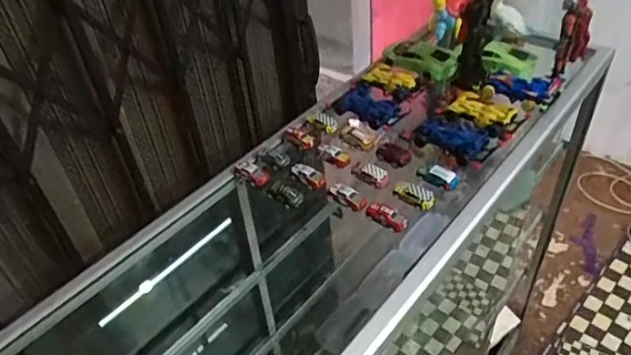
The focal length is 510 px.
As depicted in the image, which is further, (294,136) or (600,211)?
(600,211)

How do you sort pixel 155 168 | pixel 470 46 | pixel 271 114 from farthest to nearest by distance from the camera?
pixel 271 114, pixel 155 168, pixel 470 46

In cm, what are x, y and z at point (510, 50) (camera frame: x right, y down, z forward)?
(40.1, -26.1, 105.7)

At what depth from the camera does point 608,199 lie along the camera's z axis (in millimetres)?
2301

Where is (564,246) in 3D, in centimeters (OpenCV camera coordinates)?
(102.1, 28.2, 211.3)

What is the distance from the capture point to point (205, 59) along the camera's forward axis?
3.648ft

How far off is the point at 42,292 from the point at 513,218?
1888mm

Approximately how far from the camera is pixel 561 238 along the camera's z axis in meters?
2.169

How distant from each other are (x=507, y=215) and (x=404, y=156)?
5.177 feet

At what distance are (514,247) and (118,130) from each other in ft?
5.685

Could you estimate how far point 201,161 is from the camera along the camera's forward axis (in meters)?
1.120

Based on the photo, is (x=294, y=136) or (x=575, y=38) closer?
(x=294, y=136)

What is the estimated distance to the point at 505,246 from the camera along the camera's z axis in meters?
2.125

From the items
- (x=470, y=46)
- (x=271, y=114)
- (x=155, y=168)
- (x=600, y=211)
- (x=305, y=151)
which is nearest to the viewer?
(x=305, y=151)

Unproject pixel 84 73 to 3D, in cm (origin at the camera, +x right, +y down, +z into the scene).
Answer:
(-37.4, -16.8, 83.2)

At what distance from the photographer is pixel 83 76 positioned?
0.839m

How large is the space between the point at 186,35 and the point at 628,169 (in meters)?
2.270

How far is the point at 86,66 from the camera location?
0.825m

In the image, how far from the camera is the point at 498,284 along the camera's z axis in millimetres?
2006

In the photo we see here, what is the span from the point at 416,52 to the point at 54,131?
0.719 metres

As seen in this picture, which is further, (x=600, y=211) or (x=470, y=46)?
(x=600, y=211)

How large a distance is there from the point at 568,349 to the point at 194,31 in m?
1.606

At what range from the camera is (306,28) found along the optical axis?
1.209 metres
